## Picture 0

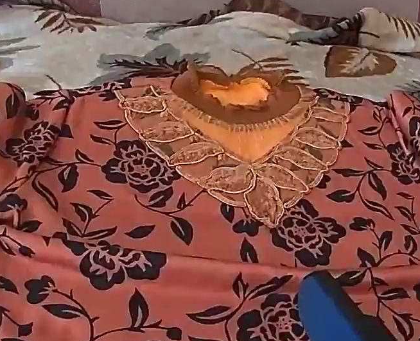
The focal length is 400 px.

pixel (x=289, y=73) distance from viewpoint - 54 centimeters
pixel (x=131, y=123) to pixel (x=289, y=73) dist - 25 centimeters
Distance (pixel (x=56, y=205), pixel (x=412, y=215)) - 35 centimeters
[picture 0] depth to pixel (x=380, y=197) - 39 centimeters
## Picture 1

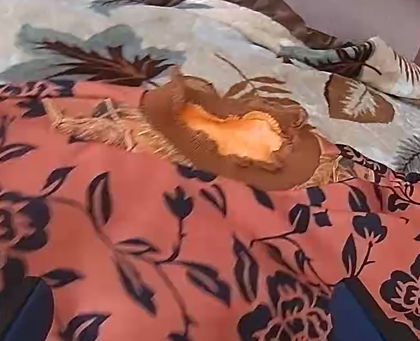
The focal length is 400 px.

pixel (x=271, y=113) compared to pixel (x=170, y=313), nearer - Pixel (x=170, y=313)
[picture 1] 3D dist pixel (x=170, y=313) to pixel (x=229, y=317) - 3 centimeters
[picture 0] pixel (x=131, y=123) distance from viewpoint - 42 centimeters
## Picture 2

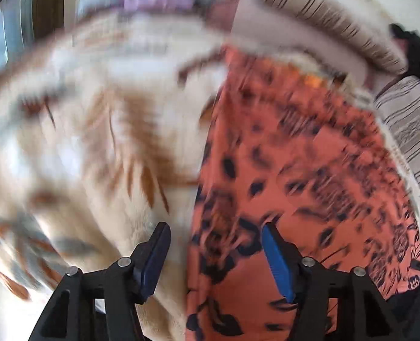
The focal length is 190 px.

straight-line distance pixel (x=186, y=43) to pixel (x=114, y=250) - 41 centimeters
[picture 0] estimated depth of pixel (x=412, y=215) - 38 centimeters
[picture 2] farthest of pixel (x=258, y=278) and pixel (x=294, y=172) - Pixel (x=294, y=172)
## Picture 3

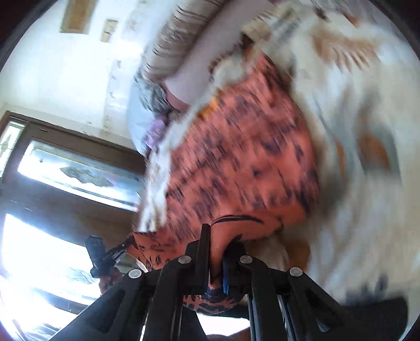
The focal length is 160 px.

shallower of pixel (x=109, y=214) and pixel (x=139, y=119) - Pixel (x=139, y=119)
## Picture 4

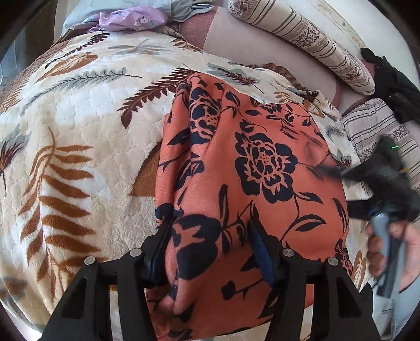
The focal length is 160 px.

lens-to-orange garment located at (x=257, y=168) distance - 13 centimeters
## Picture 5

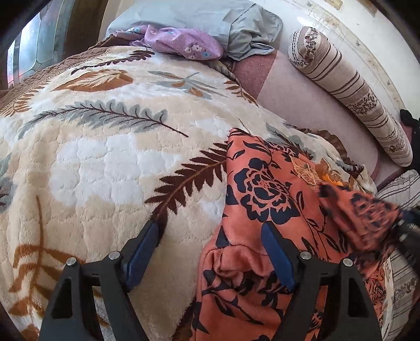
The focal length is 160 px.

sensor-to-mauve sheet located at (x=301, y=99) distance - 39 centimeters
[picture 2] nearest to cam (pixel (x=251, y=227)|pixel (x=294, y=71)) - Pixel (x=251, y=227)
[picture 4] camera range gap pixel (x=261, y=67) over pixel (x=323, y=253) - 34 centimeters
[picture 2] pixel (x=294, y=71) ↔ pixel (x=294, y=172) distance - 33 centimeters
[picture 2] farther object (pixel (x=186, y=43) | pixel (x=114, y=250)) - Pixel (x=186, y=43)
